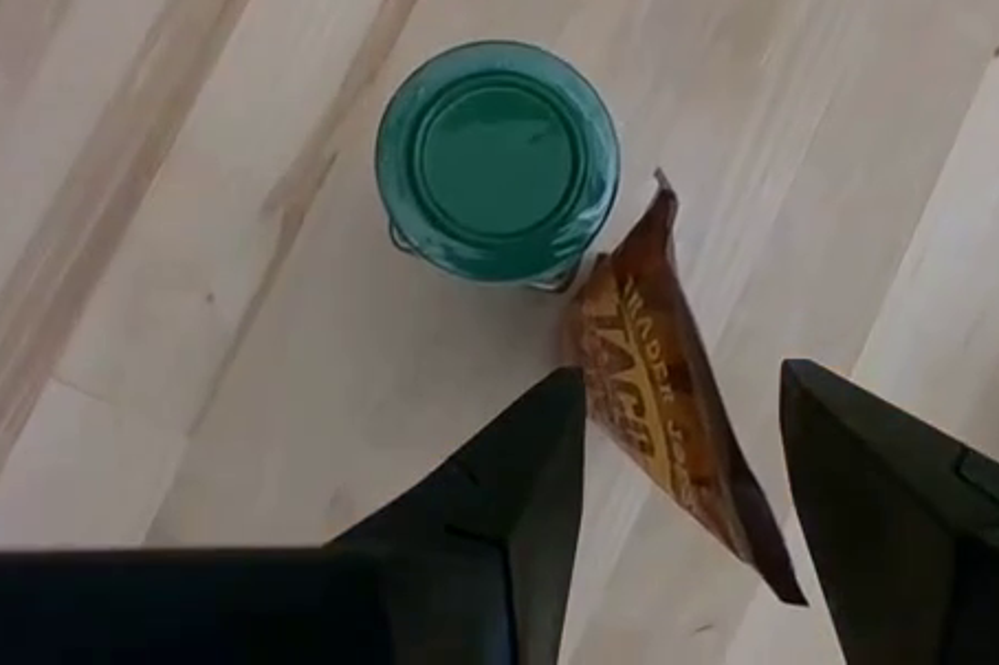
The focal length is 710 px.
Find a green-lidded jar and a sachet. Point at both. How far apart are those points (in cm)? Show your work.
Green-lidded jar: at (496, 161), depth ≈ 12.9 cm
Sachet: at (674, 430), depth ≈ 13.7 cm
Difference across the image ≈ 6.0 cm
Depth difference = 13.7 − 12.9 = 0.8 cm
Straight-line distance = √(difference across the image² + depth difference²) = √(6.0² + 0.8²) = 6.1 cm
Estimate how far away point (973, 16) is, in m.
0.253
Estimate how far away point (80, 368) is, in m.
0.220
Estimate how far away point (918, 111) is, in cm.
25.0
